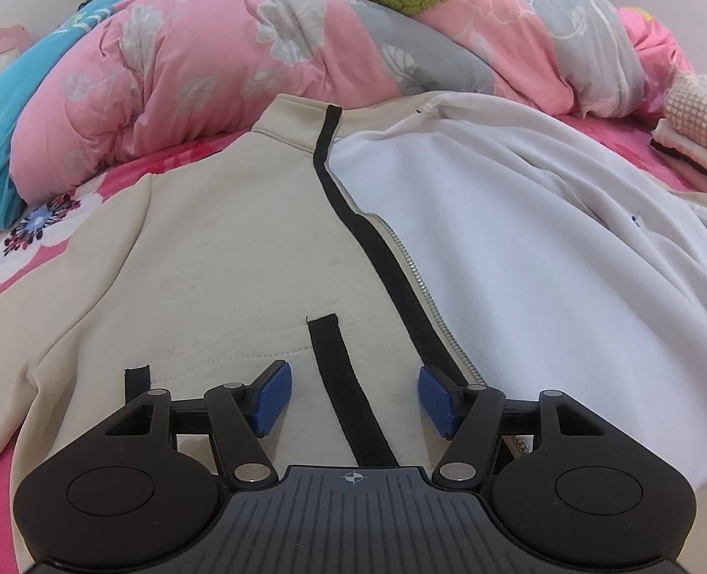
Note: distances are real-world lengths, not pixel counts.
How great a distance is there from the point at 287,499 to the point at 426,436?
0.093 metres

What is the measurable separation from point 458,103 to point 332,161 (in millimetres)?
157

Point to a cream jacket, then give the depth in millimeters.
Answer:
(205, 245), 223 millimeters

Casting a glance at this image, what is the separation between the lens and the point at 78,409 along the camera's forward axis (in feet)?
0.436

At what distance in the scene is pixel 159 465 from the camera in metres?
0.058

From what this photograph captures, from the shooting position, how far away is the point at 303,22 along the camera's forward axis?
1.026 ft

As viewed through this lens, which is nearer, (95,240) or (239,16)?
(95,240)

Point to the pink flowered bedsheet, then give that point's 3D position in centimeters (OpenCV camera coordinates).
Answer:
[80,190], at (-34.5, -12.4, 32.5)

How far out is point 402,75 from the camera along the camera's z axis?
14.07 inches

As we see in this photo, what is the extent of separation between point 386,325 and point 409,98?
1.029ft

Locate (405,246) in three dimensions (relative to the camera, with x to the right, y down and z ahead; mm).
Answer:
(32, -26, 216)

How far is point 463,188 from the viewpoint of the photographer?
0.247m

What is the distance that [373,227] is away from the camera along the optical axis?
22.7cm

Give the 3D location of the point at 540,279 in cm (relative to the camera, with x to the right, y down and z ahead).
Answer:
(11.0, -0.4, 18.3)

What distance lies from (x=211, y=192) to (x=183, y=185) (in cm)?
3.4

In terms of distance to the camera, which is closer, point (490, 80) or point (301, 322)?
point (301, 322)

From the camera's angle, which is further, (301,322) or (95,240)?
(95,240)

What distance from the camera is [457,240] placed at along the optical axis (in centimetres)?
21.3

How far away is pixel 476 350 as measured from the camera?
0.159 meters
